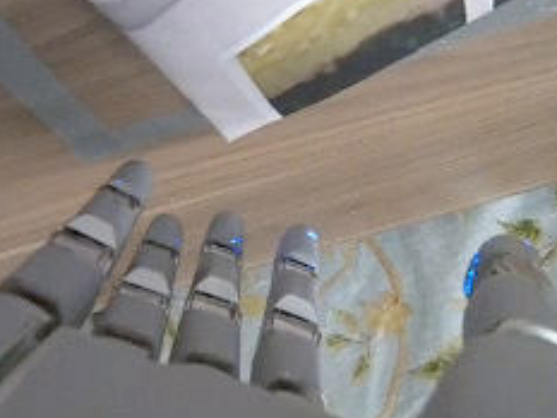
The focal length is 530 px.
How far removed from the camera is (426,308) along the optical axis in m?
0.467

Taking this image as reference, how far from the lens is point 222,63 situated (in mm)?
185

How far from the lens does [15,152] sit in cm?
23.1

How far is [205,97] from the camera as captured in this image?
0.205 meters

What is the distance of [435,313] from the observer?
1.522 feet

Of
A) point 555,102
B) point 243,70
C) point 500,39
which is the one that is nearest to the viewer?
point 243,70

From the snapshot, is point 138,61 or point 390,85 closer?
point 138,61

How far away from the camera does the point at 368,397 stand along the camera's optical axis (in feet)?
1.504

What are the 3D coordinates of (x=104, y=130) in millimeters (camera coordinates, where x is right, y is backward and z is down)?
(-76, -231, -31)

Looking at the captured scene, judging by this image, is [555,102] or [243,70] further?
[555,102]

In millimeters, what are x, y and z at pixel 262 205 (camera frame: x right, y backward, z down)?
(-11, -352, -1)

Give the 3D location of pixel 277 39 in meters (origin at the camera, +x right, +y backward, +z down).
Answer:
(-0.001, -0.182, -0.052)

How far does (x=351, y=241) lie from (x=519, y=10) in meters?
0.286

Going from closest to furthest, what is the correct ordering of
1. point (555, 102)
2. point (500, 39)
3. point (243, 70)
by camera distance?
point (243, 70)
point (500, 39)
point (555, 102)

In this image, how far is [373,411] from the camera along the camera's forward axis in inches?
17.89

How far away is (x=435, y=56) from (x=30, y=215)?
218 mm

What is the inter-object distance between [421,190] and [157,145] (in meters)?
0.221

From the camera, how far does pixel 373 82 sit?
0.251 meters

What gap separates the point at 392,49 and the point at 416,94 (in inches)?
2.85

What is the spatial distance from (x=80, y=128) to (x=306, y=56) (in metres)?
0.101

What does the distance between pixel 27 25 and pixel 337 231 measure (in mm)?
304

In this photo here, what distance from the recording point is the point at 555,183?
466 millimetres
